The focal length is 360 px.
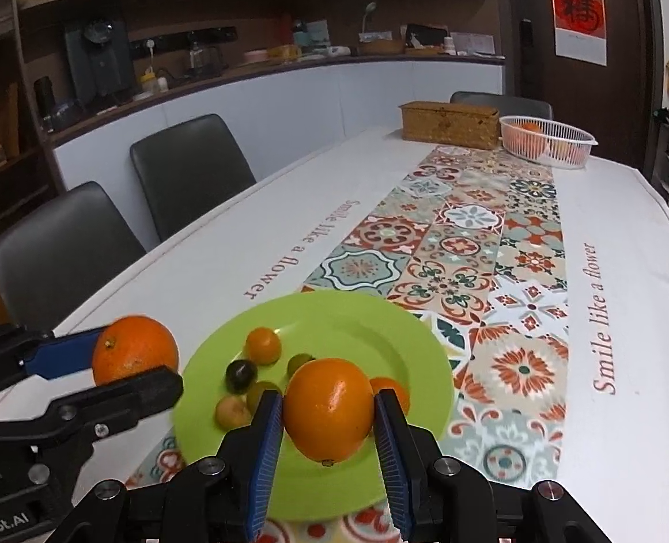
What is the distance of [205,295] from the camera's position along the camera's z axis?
40.8 cm

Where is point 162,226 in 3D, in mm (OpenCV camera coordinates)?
(-493, -137, 934)

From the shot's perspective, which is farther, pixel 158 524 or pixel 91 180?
pixel 91 180

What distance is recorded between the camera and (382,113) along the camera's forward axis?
1.809m

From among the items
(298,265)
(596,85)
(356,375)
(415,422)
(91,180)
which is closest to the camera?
(356,375)

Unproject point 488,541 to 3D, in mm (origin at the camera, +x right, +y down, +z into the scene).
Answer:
(30, 49, 47)

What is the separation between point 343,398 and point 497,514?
0.190ft

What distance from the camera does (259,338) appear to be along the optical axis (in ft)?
0.953

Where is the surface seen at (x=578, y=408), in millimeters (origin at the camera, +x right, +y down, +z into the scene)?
(198, 105, 221)

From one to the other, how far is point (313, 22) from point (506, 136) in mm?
1799

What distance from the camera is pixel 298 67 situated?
1490 millimetres

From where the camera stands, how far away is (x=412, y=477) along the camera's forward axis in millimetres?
70

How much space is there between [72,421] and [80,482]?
0.227m

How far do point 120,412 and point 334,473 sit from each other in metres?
0.154

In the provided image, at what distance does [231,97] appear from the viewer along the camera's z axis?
1.189 m

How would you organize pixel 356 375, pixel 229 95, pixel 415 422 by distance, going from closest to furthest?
1. pixel 356 375
2. pixel 415 422
3. pixel 229 95

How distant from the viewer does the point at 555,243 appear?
1.378ft

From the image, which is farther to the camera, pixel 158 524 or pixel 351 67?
pixel 351 67

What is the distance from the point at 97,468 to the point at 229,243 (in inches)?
14.37

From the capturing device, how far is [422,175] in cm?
66.2

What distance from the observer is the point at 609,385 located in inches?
9.06

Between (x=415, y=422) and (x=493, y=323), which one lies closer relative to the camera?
(x=415, y=422)

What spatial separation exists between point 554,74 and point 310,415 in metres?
2.329
